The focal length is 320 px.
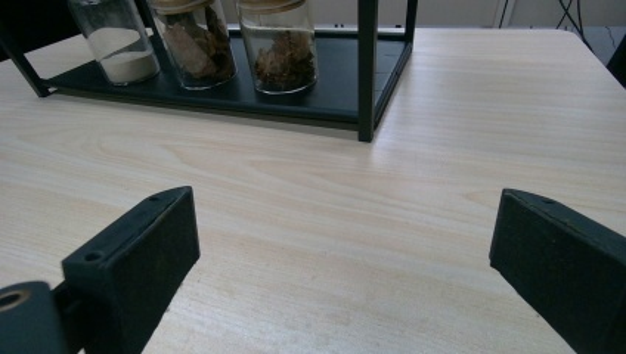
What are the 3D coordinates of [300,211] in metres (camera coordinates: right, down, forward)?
(-0.007, 0.021, 0.194)

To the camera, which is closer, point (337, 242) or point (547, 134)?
point (337, 242)

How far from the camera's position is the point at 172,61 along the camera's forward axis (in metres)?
0.321

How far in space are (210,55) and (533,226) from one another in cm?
30.8

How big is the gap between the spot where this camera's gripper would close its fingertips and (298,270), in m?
0.066

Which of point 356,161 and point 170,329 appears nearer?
point 170,329

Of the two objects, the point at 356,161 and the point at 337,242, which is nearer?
the point at 337,242

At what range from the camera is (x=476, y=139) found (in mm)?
235

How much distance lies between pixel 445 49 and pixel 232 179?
0.305 metres

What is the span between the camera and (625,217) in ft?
0.558

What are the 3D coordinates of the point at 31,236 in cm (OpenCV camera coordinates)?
(-17.4, 3.7, 19.8)

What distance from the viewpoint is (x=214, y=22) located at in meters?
0.300

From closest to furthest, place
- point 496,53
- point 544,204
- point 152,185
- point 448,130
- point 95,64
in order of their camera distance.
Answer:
point 544,204
point 152,185
point 448,130
point 496,53
point 95,64

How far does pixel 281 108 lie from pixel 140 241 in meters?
0.214

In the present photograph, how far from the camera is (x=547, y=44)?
364 millimetres

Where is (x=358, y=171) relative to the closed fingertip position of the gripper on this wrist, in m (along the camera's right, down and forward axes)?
(0.022, -0.010, 0.106)

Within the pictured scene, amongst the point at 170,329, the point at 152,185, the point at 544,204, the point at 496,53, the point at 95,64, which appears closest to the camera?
the point at 544,204

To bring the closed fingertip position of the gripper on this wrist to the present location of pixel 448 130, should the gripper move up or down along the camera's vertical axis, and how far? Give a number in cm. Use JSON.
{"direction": "up", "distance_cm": 4.3}

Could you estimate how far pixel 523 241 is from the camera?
0.076m

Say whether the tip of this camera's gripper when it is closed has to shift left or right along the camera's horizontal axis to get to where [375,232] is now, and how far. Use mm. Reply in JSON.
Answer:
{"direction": "right", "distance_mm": 26}

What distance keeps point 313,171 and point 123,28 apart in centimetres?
26.0

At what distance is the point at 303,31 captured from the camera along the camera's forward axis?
27.2 centimetres

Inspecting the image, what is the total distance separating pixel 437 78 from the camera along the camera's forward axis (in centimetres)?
31.8

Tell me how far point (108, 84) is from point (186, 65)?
0.112 m

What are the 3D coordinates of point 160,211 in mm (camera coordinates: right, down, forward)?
(-33, 7, 69)

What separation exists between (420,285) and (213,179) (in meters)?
0.151

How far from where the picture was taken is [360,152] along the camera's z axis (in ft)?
0.769
